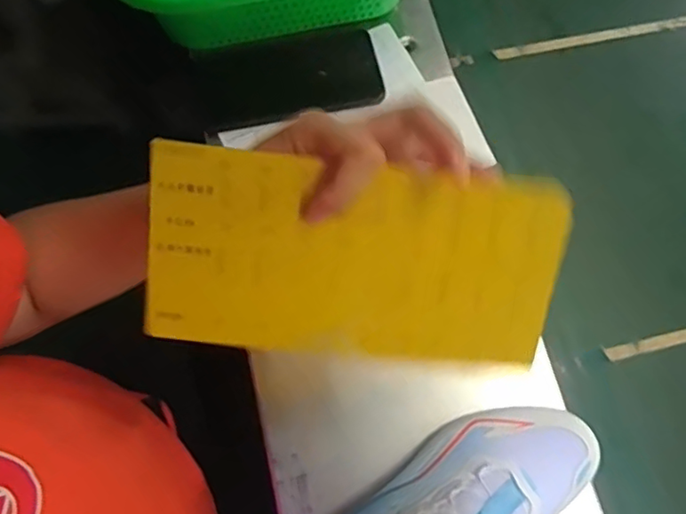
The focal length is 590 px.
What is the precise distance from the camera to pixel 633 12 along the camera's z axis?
2.123 feet

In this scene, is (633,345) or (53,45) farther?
(53,45)

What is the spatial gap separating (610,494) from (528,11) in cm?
49.4

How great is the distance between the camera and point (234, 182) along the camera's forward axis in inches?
10.60

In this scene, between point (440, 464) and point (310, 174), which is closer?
point (310, 174)

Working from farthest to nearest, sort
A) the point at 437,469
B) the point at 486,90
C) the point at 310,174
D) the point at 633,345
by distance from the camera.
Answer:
1. the point at 486,90
2. the point at 633,345
3. the point at 437,469
4. the point at 310,174

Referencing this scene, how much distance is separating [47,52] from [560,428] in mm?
1304

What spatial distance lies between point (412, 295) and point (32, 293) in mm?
273

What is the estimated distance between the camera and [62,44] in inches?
50.64

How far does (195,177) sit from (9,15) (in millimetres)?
1254

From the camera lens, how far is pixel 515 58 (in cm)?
59.7

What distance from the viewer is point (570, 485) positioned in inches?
16.09

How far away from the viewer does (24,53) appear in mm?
1267

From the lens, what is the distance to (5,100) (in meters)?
1.361

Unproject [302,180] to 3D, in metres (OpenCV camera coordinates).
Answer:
(-0.019, -0.035, 0.269)

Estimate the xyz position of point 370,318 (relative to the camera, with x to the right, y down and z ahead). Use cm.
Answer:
(1.3, 3.0, 29.1)

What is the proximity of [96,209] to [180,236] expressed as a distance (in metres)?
0.140

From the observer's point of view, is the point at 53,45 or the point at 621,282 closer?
the point at 621,282

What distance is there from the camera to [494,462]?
15.82 inches

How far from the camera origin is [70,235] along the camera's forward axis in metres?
0.393

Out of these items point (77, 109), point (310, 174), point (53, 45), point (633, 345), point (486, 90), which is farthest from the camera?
point (77, 109)

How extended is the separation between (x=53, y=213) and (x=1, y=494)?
0.194 metres

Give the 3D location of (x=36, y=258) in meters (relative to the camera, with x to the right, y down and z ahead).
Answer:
(-0.203, 0.001, 0.393)
